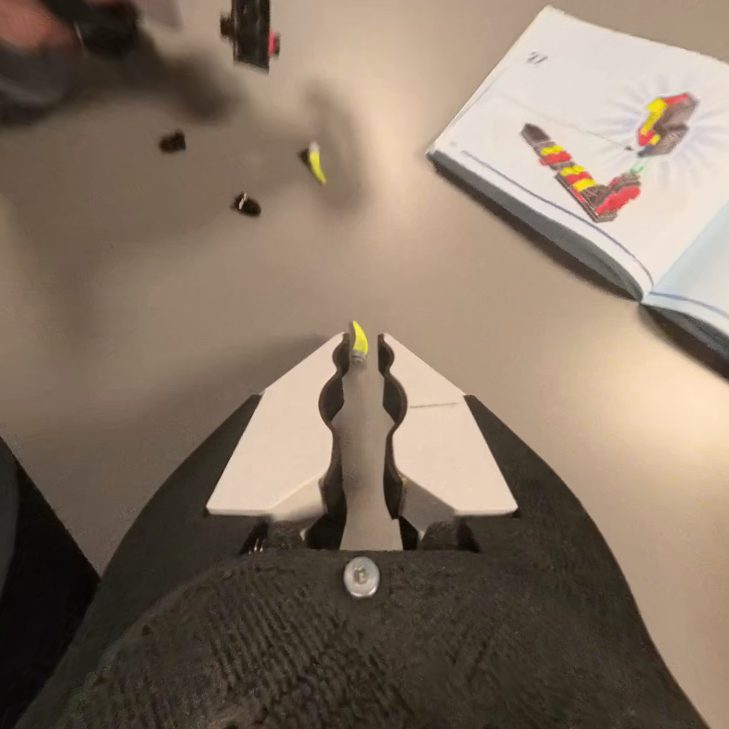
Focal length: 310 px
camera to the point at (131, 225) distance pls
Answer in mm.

The camera is 186 millimetres from the point at (131, 225).

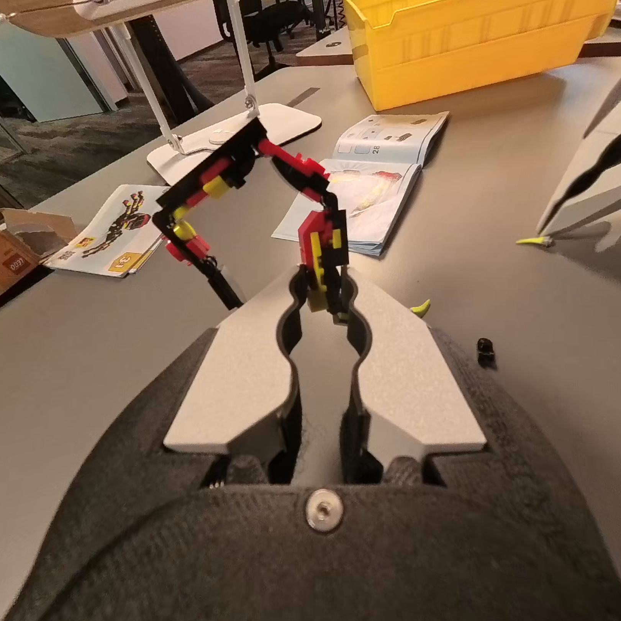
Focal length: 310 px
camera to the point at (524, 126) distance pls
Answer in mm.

The camera is 316 millimetres from the point at (524, 126).

